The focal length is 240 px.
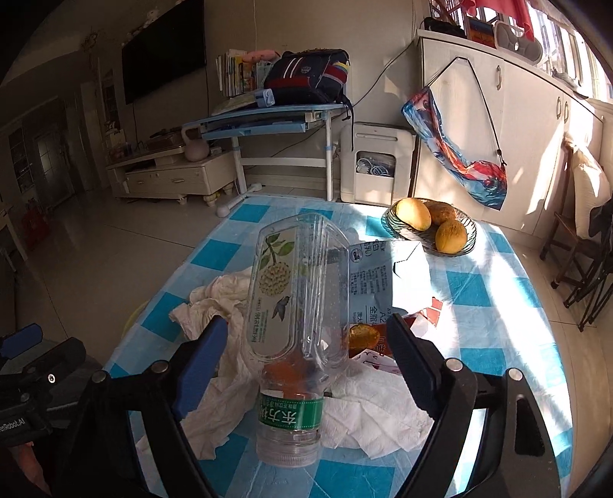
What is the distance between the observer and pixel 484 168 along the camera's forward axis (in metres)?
0.79

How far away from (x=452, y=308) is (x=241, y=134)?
1.05 m

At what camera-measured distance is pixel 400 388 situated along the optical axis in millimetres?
138

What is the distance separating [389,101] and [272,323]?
1341mm

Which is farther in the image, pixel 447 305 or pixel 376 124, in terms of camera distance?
pixel 376 124

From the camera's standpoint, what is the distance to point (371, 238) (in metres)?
0.32

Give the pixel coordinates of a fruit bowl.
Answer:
[432, 226]

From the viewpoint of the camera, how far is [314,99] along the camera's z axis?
77.1cm

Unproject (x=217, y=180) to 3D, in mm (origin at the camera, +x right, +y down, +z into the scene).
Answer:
(-568, -488, 1365)

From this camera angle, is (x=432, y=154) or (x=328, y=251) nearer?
(x=328, y=251)

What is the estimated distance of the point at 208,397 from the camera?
0.444 ft

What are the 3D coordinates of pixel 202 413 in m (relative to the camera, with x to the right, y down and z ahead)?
(-0.073, 0.108, 0.125)

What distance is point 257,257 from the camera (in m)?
0.15

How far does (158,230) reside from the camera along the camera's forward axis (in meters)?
1.26

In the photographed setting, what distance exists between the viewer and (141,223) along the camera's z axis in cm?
136.9

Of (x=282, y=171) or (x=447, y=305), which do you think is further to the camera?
(x=282, y=171)

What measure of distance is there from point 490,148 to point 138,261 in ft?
6.01

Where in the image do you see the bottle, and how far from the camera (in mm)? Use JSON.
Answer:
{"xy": [295, 307], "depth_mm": 118}

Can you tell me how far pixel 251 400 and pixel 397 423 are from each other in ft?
0.34
